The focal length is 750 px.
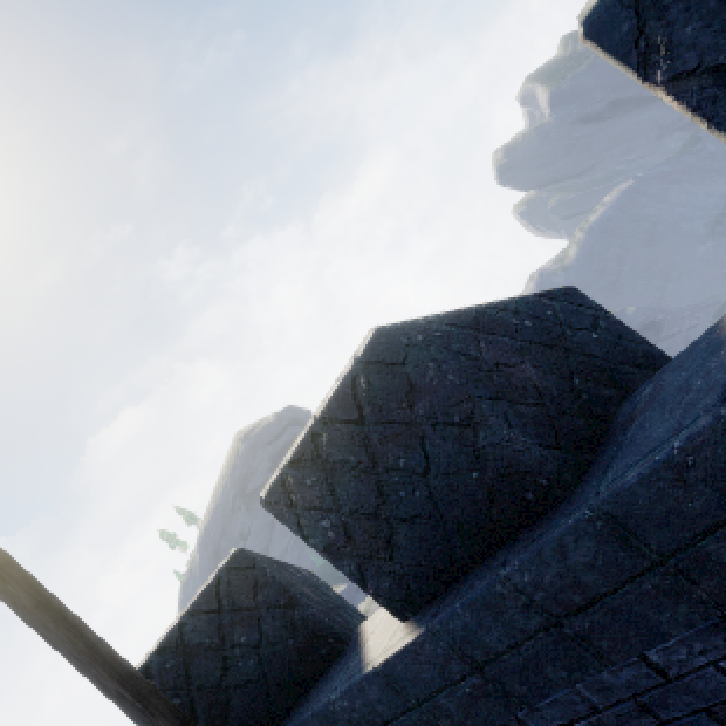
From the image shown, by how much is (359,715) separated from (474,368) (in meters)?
2.03

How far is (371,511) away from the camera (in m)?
3.47

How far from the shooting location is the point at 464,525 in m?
3.25

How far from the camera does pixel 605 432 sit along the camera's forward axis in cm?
322

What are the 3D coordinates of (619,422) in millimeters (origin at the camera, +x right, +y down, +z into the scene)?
(991, 265, 3166)

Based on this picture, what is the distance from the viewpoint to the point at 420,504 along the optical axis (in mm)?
3314

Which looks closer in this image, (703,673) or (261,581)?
(703,673)

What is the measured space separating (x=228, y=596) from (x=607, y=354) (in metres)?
2.77

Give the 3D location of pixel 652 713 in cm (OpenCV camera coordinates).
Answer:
(109, 135, 289)

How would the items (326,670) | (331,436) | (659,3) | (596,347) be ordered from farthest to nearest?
(326,670) → (596,347) → (331,436) → (659,3)

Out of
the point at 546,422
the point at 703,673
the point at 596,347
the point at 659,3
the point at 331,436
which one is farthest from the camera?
the point at 596,347

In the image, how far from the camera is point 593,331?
3691mm

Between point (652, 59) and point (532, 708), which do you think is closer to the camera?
point (652, 59)

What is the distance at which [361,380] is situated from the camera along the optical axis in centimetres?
315

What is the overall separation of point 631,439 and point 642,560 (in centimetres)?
45

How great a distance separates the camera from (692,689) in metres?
2.76

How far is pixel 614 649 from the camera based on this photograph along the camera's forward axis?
2.82 meters

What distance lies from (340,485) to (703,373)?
154 cm

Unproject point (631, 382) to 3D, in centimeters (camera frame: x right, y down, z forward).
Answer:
(115, 12, 354)

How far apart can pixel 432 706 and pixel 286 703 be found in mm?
1564

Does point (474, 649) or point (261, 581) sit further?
point (261, 581)

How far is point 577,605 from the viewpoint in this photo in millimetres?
2806

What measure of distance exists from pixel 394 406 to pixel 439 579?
0.93 meters
